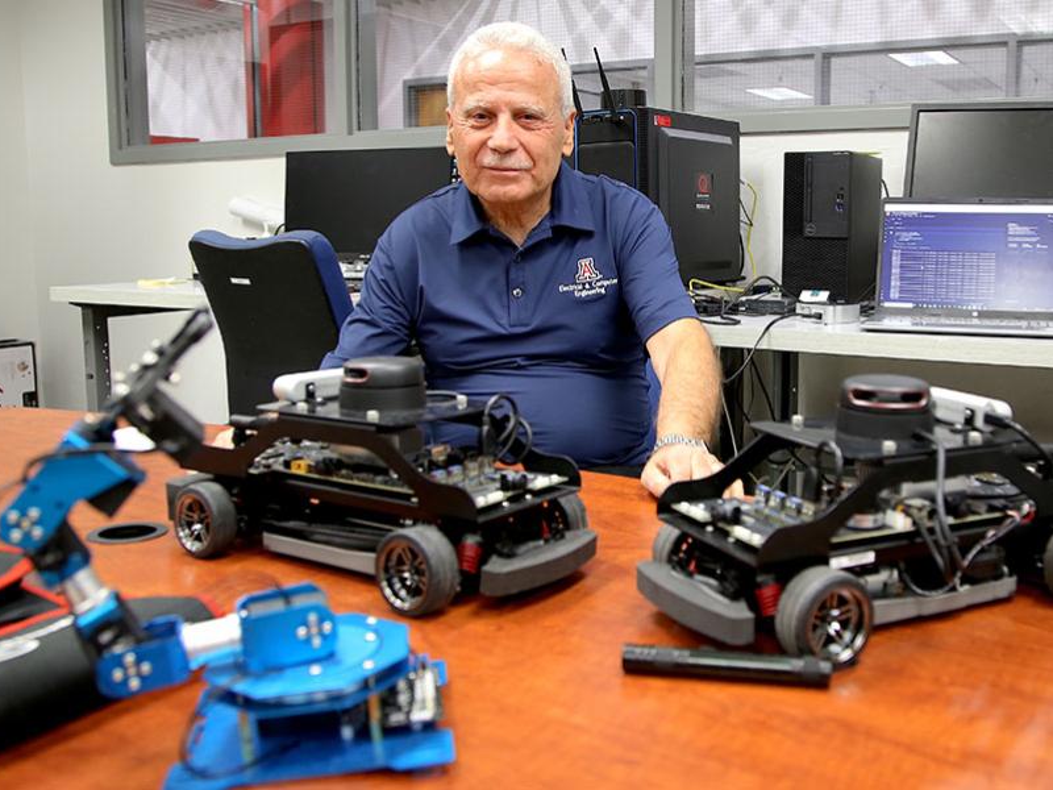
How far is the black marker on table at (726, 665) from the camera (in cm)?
76.0
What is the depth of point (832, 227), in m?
2.762
